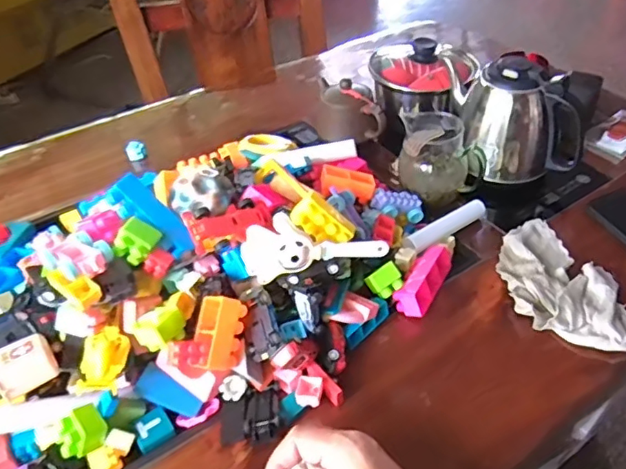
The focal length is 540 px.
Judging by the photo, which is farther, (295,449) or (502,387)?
(502,387)

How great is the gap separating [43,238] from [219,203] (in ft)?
0.911

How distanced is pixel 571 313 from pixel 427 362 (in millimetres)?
152

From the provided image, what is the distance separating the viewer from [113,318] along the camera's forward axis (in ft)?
1.638

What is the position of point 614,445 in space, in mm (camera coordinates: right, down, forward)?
(668, 469, 1103)

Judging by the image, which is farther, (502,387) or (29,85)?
(29,85)

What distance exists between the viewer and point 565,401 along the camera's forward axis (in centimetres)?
46.0

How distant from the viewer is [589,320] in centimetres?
49.5

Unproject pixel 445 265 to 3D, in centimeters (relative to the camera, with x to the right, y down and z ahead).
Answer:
(15.0, 3.5, 58.6)

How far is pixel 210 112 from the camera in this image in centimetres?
92.9

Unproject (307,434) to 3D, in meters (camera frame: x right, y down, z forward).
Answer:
(-0.002, 0.141, 0.379)

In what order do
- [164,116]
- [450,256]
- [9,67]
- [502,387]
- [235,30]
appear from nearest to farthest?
[502,387]
[450,256]
[164,116]
[235,30]
[9,67]

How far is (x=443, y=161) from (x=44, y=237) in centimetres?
48.3

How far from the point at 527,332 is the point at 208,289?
0.313m

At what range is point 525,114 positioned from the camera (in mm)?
648

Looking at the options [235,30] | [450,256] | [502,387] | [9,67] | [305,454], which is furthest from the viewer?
[9,67]

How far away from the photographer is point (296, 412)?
471mm

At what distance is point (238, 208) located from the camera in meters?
0.523

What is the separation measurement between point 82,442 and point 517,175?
576 mm

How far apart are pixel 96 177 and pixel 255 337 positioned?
520 mm

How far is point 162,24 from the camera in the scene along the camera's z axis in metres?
1.181

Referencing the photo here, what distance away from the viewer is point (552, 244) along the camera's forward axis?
1.972 ft

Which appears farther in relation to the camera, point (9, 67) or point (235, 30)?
point (9, 67)
